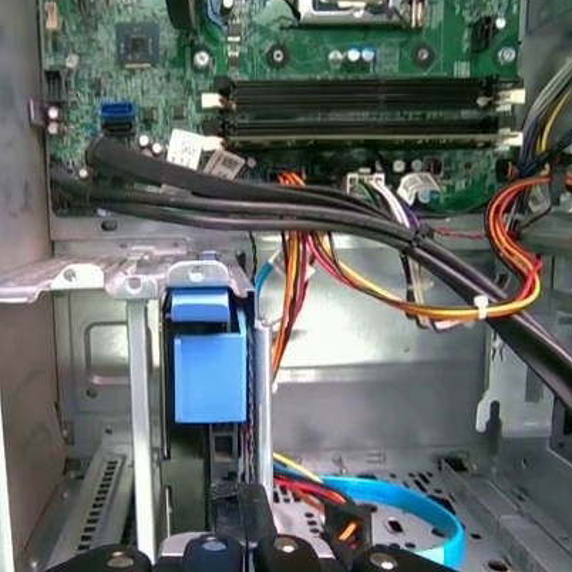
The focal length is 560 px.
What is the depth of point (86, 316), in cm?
31.9
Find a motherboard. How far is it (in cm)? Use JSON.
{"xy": [329, 59], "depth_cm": 28.7}
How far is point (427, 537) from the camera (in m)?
0.263
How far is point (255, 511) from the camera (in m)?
0.137
